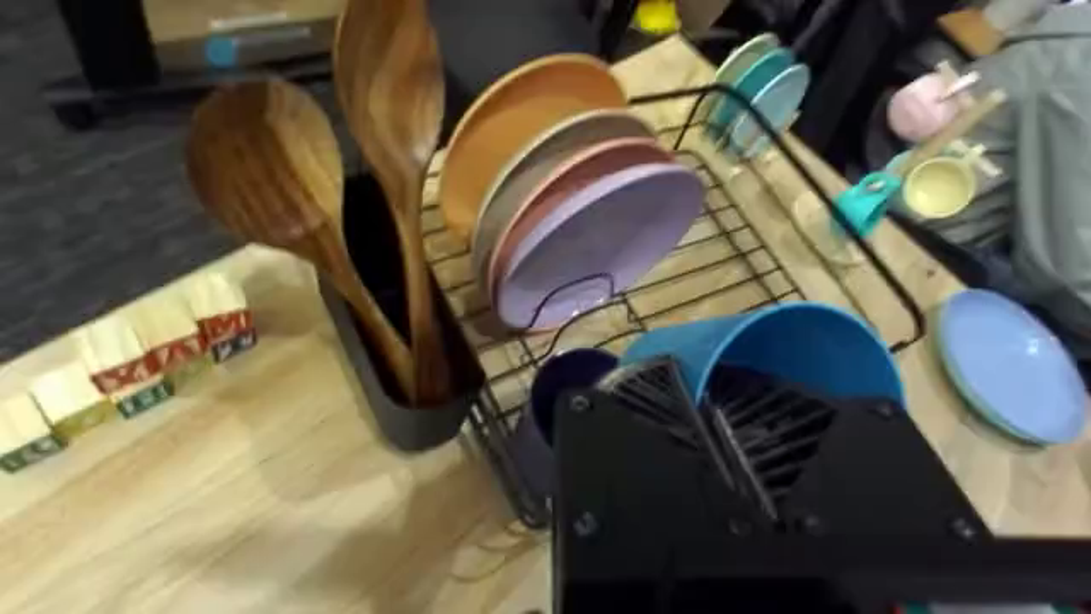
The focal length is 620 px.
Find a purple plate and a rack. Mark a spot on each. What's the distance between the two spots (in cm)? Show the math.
Purple plate: at (611, 231), depth ≈ 47.3 cm
Rack: at (721, 275), depth ≈ 60.9 cm
Difference in the image plane ≈ 12.7 cm
Depth difference = 60.9 - 47.3 = 13.6 cm
Straight-line distance = √(difference in the image plane² + depth difference²) = √(12.7² + 13.6²) = 18.6 cm
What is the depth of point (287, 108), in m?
0.276
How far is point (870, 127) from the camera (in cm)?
115.3
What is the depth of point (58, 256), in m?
1.236
